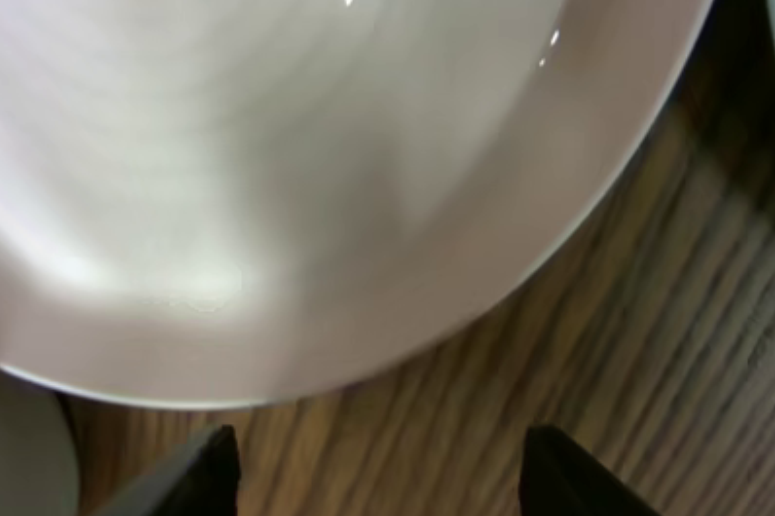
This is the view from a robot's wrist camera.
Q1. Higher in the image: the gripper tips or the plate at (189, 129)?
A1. the plate at (189, 129)

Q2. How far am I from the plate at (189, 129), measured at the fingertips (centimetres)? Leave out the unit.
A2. 7.0

